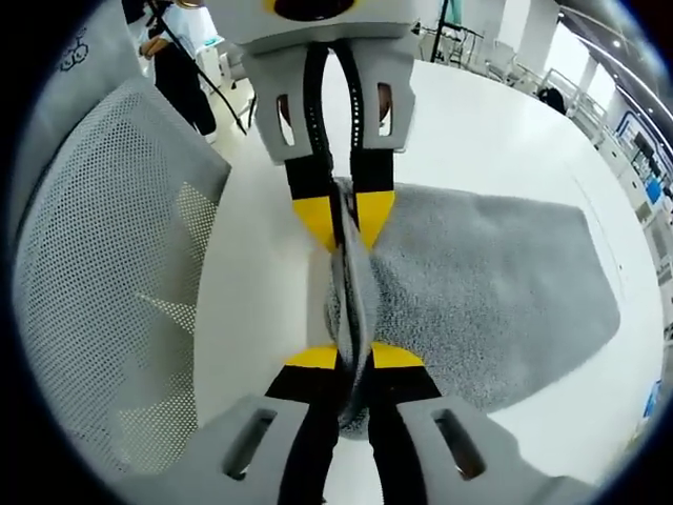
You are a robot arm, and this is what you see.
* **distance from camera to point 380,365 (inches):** 3.3
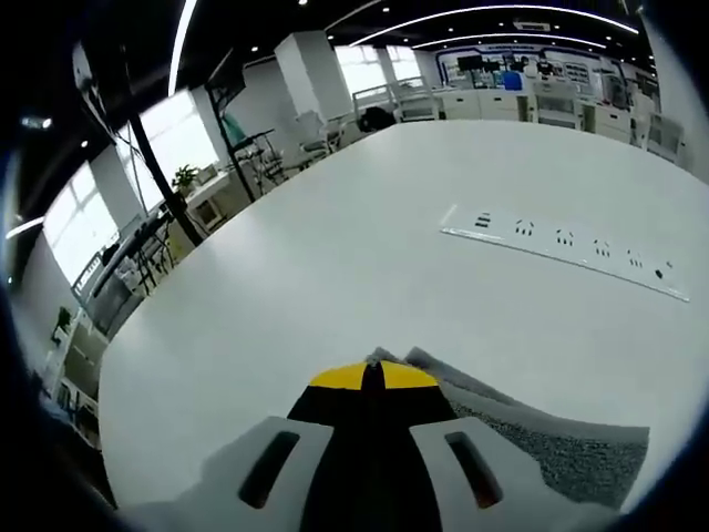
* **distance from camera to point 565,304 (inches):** 4.6
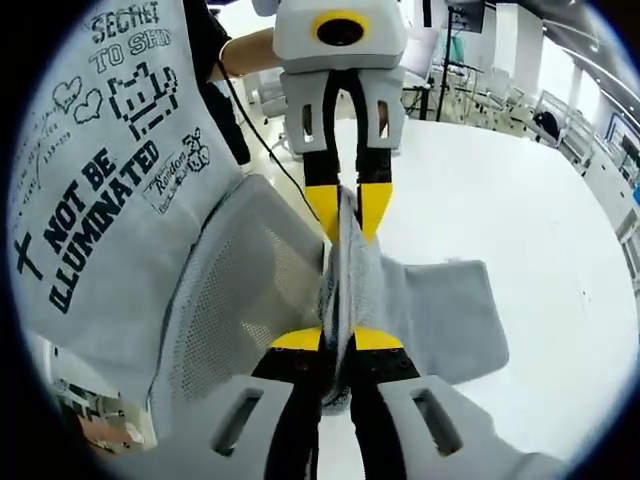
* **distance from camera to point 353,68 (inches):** 4.4
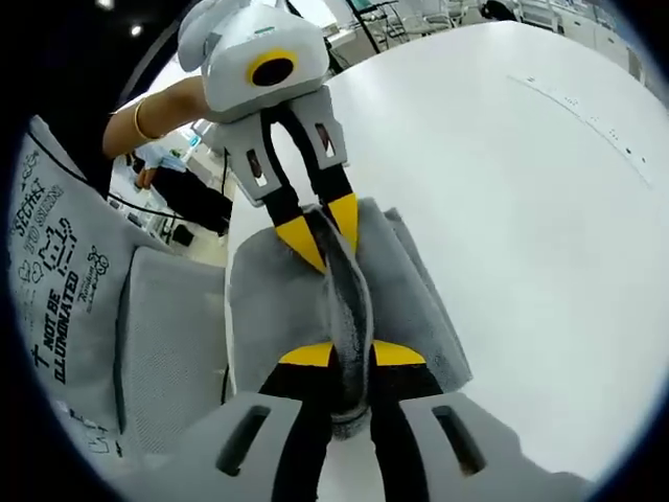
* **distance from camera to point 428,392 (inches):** 2.4
